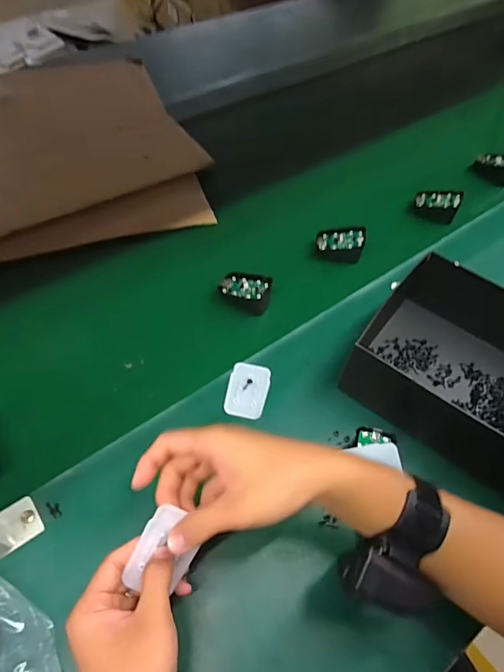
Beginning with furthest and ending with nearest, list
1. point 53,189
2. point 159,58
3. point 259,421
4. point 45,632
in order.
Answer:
point 159,58
point 53,189
point 259,421
point 45,632

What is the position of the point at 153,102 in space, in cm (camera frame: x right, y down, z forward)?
(-18.9, -43.9, 85.4)

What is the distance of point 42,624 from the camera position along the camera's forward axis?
1.098 feet

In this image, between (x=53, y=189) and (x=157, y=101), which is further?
(x=157, y=101)

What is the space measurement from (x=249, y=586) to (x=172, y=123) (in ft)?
2.499

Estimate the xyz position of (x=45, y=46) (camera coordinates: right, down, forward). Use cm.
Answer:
(-80.6, -111.1, 175.3)

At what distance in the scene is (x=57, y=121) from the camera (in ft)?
2.620

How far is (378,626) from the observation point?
35.7 centimetres

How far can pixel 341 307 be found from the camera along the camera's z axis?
0.562 metres

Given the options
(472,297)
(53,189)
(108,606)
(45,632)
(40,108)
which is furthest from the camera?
(40,108)

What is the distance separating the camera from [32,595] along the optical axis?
1.137 ft

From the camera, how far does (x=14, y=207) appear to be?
660 mm

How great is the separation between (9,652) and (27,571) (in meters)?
0.061

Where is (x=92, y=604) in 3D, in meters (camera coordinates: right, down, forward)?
(-0.112, 0.190, 0.281)

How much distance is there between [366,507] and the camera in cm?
29.6

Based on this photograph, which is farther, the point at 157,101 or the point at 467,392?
the point at 157,101

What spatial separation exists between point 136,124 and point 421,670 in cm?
88.2

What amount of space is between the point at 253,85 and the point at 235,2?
1.106 metres

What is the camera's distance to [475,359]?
52.1 centimetres

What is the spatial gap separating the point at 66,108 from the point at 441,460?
2.837 ft

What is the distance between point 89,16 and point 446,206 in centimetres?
218.8

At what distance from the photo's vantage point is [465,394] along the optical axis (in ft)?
1.619

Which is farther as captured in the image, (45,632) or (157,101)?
(157,101)
